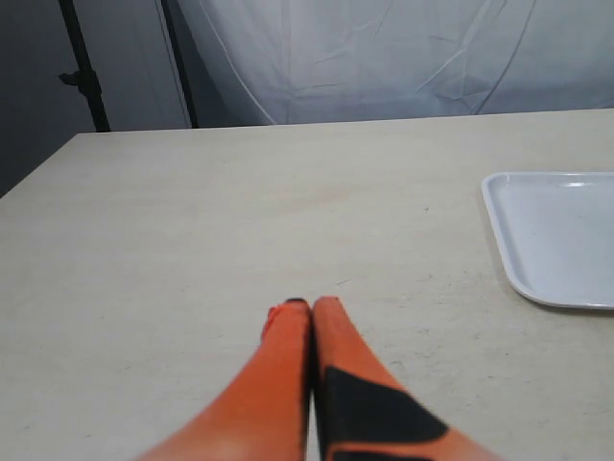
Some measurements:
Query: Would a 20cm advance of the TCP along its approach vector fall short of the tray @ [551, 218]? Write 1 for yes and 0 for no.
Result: 1
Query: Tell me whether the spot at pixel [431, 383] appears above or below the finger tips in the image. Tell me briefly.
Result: The spot at pixel [431, 383] appears below the finger tips in the image.
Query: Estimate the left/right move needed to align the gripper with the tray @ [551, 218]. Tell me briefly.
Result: About 24cm to the right.
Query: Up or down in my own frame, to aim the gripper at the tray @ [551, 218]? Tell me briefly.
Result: You'd move down.
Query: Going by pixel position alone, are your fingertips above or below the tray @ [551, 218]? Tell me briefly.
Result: In the 2D image, the fingertips are below the tray @ [551, 218].
